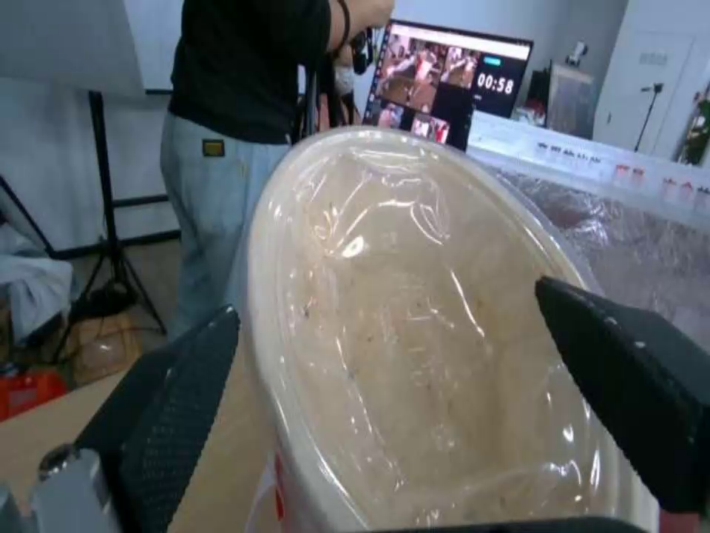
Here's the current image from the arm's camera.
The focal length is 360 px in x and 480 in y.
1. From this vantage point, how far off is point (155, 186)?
Somewhere near 227.9 cm.
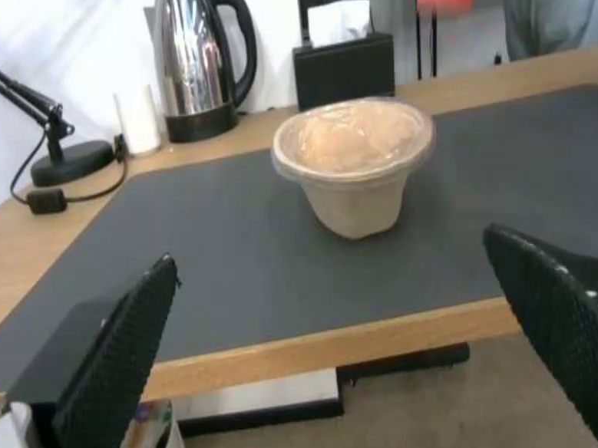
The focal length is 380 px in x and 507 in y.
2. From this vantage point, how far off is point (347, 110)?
Somewhere near 43.6 cm.
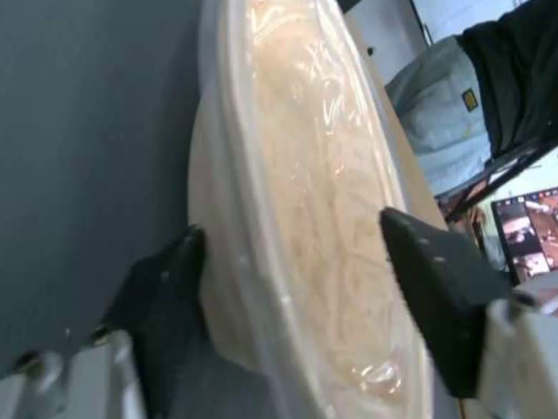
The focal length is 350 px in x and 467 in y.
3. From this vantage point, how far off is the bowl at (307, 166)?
Somewhere near 17.7 cm.
